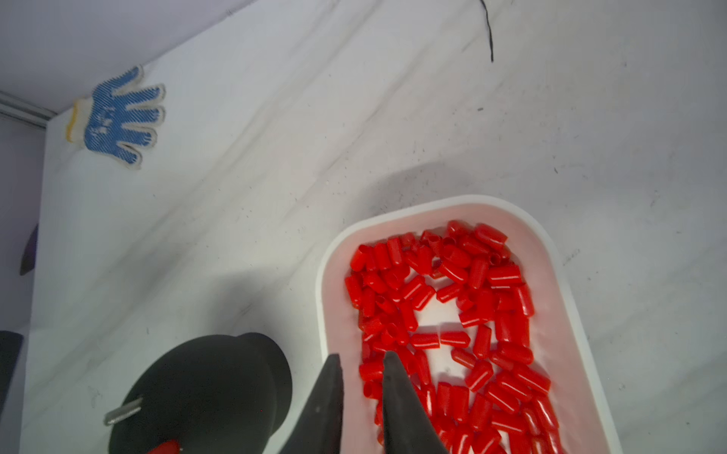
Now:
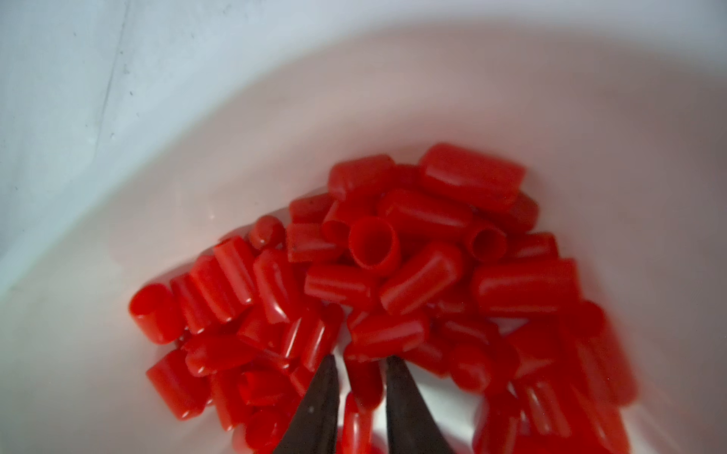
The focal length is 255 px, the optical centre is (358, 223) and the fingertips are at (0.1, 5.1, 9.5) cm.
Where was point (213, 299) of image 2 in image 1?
[381, 258]
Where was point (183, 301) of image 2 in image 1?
[369, 255]
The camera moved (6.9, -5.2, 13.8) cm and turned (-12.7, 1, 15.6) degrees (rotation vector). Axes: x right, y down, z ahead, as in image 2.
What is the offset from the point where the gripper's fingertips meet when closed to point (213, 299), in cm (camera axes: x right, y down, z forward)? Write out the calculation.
Same point in image 1: (381, 258)
Lens distortion: small
With the camera's turn undone = (381, 258) rotated by (12.7, -1, -15.6) degrees = (377, 195)
Shift in x = 377 - 213 = 164 px
Pixels from centre = 377 - 358 = 19 px
Depth = (focal length * move right - pixels from centre * move ahead) / shift = (255 * 6.9 - 19 * 13.8) / 164 = (1759.5 - 262.2) / 164 = 1497.3 / 164 = 9.1 cm
Right of the camera = (x - centre x) * depth / focal length = (213 - 358) * 9.1 / 255 = -5.2 cm
Down from the camera = (y - centre y) * depth / focal length = (299 - 223) * 9.1 / 255 = 2.7 cm
From the fingertips = (right, down, depth) - fingertips = (-5.2, 2.7, 9.1) - (0.1, 5.1, 9.5) = (-5.3, -2.4, -0.4) cm
If I closed now, would that point be between the fingertips? no
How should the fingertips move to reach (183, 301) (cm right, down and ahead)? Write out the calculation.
Same point in image 1: (369, 255)
Lens distortion: small
With the camera's turn undone = (369, 255) rotated by (12.7, -1, -15.6) degrees = (365, 195)
Shift in x = 365 - 183 = 182 px
Pixels from centre = 365 - 358 = 7 px
Depth = (focal length * move right - pixels from centre * move ahead) / shift = (255 * 6.9 - 7 * 13.8) / 182 = (1759.5 - 96.6) / 182 = 1662.9 / 182 = 9.1 cm
Right of the camera ≈ -6.3 cm
Down from the camera ≈ 2.6 cm
From the fingertips = (right, down, depth) - fingertips = (-6.3, 2.6, 9.1) - (0.1, 5.1, 9.5) = (-6.4, -2.5, -0.4) cm
If I closed now, would that point be between the fingertips? no
